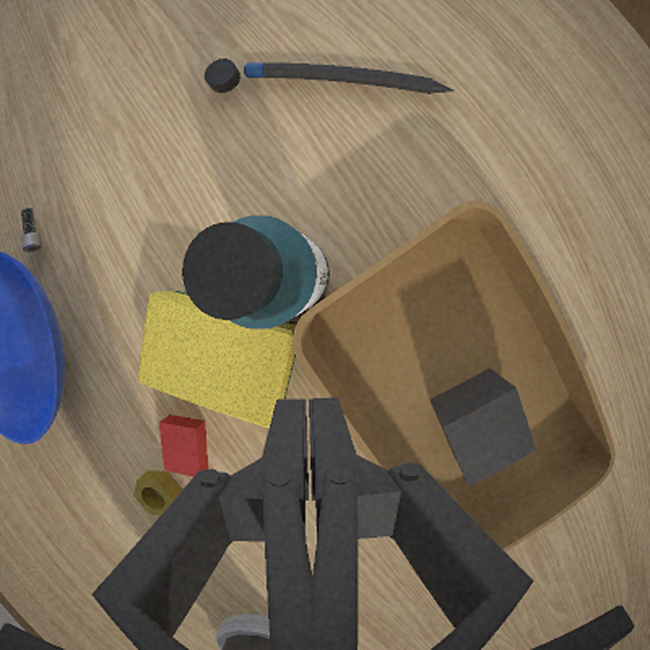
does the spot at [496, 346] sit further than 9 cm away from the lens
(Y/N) Y
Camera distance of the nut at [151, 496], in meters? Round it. 0.24
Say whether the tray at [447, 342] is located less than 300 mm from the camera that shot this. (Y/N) Y
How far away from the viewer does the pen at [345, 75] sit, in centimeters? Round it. 18
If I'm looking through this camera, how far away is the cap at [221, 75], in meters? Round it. 0.19
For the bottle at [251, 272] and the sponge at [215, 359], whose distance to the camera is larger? sponge
